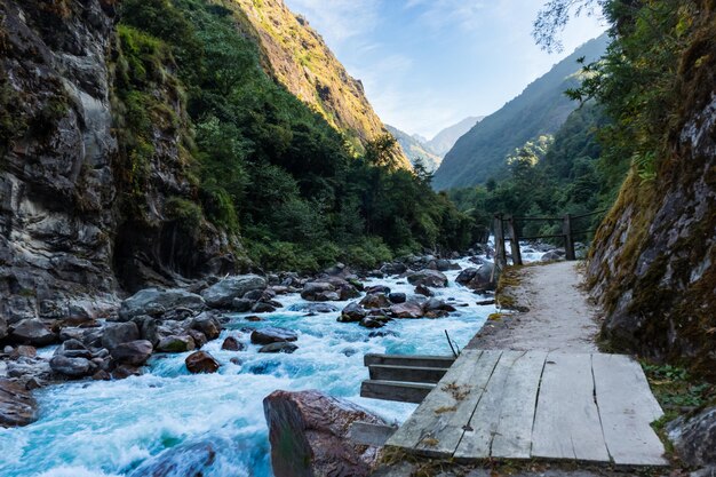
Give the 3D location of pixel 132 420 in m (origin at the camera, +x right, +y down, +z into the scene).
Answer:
(-3.27, 2.63, 6.02)

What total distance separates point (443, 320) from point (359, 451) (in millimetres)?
8467

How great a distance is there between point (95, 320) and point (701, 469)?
13.4 m

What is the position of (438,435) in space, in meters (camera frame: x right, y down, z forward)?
(0.44, 1.08, 2.28)

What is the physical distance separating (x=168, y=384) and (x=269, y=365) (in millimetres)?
1858

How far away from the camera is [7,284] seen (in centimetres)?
1057

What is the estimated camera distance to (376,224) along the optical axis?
136 ft

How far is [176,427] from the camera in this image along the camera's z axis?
19.0 ft

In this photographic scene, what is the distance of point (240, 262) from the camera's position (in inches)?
822

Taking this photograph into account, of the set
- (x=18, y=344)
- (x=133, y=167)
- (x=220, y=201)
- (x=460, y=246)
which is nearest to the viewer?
(x=18, y=344)

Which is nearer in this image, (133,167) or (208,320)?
(208,320)

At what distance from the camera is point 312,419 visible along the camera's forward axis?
13.0 ft

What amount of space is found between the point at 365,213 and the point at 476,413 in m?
38.0

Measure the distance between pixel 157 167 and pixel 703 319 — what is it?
62.2ft

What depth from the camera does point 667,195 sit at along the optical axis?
162 inches

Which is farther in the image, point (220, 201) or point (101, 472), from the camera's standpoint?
point (220, 201)

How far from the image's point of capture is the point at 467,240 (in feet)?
177

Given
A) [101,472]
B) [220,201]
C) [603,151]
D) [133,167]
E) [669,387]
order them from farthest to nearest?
1. [220,201]
2. [133,167]
3. [603,151]
4. [101,472]
5. [669,387]

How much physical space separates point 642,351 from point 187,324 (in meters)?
10.6

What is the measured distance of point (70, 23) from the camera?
1443cm

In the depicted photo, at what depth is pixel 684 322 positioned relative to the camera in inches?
118

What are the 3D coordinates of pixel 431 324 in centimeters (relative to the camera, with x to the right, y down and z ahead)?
(207, 241, 1171)
